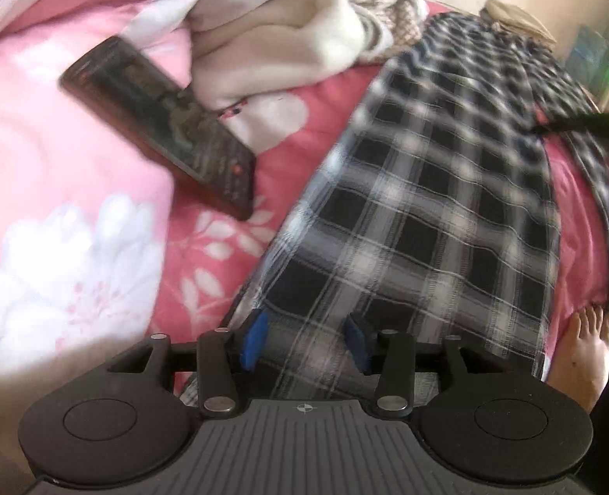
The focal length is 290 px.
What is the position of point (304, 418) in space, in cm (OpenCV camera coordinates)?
(0.0, 4.0, 6.0)

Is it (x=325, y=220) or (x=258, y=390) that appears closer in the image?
(x=258, y=390)

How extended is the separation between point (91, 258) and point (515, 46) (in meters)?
0.82

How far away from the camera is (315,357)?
149 millimetres

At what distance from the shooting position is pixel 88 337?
9.8 centimetres

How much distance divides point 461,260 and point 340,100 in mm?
187

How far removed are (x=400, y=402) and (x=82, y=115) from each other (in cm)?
16.8

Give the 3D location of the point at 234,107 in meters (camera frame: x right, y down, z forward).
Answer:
(-0.069, -0.138, 0.256)

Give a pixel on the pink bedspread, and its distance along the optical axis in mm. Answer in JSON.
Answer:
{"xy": [91, 181], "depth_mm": 102}

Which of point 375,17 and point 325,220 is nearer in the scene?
point 325,220

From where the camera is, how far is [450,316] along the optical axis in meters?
0.16

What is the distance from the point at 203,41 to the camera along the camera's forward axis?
0.823 ft

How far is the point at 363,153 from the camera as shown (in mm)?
216

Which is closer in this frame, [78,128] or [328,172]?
[78,128]

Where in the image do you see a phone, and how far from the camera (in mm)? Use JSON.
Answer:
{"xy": [161, 131], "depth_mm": 147}

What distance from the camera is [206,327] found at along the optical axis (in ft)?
0.51

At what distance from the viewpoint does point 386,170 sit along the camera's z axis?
209mm

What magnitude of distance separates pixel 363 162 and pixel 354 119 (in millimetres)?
47

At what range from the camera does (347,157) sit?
213 millimetres
